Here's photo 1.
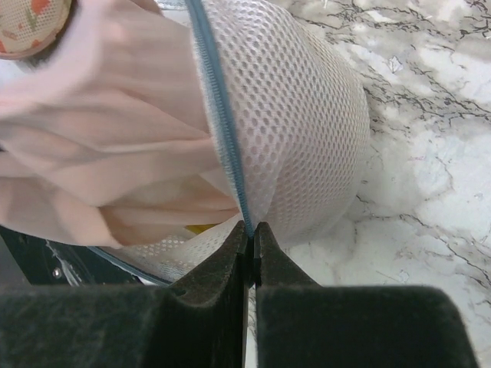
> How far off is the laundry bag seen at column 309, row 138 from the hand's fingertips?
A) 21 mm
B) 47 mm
B
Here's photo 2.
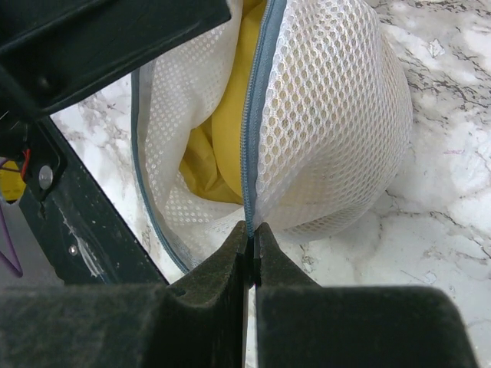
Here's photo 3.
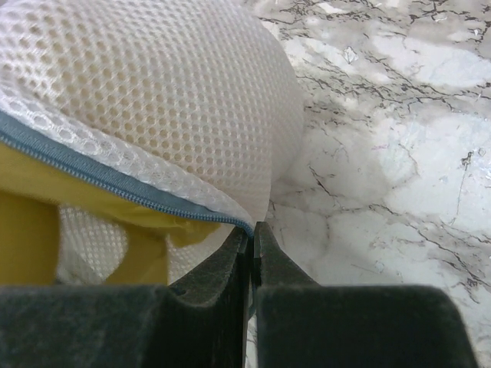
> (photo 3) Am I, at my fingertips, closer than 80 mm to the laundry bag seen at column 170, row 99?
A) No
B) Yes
B
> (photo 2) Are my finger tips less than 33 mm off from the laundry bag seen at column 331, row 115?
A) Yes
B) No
B
